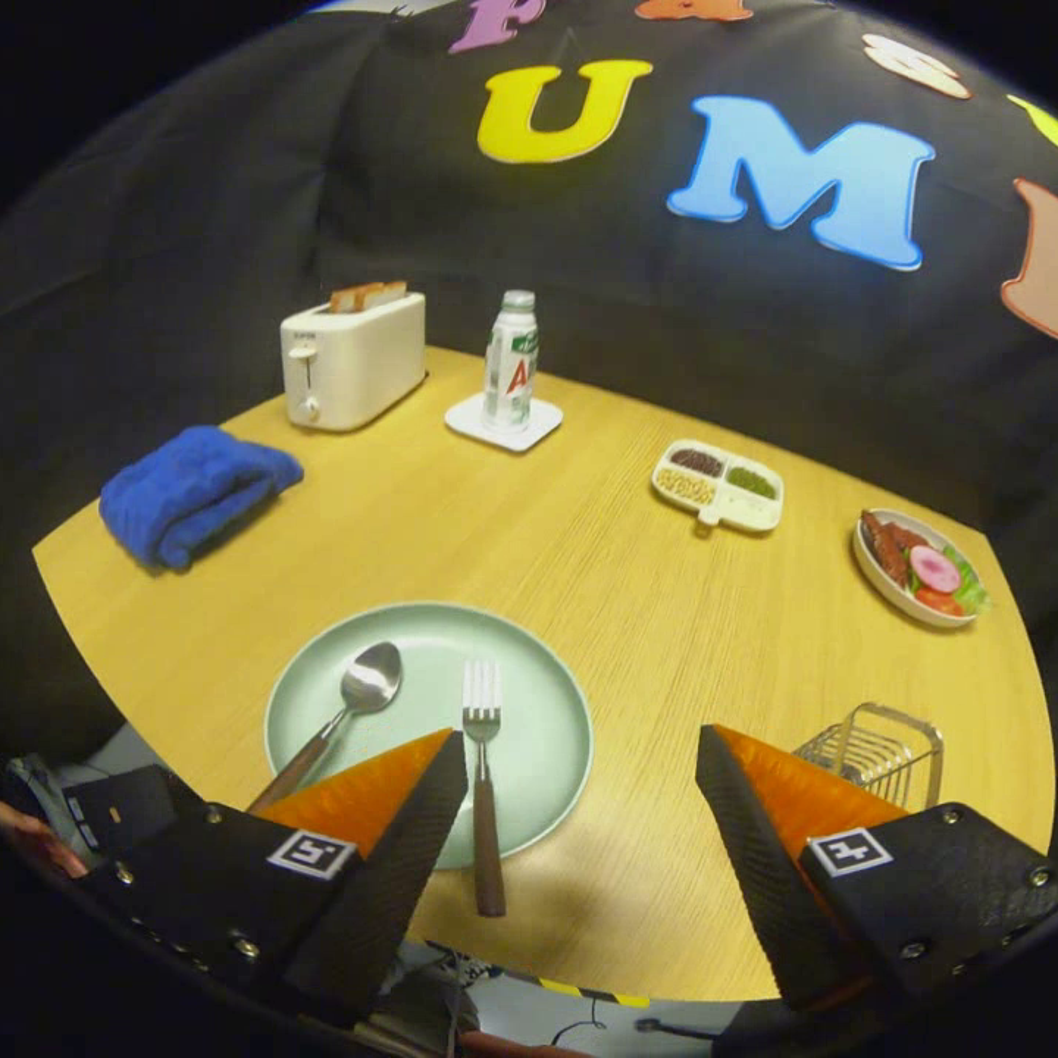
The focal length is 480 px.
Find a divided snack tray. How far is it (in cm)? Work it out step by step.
Position in the image: (720, 484)
Endpoints: (652, 468), (782, 508)
Size in pixels = √((782 - 652)² + (508 - 468)²) = 136 px
Physical size ≈ 15.7 cm
Depth = focal length × physical size / size in pixels = 480 × 15.7 / 136 = 55.4 cm
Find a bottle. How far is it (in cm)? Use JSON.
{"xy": [513, 362], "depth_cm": 53.9}
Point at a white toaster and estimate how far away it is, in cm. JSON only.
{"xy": [356, 357], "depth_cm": 51.0}
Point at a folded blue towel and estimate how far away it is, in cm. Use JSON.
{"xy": [194, 492], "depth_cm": 33.1}
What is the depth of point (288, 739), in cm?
21.7
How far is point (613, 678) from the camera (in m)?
0.31
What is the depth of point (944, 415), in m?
0.53
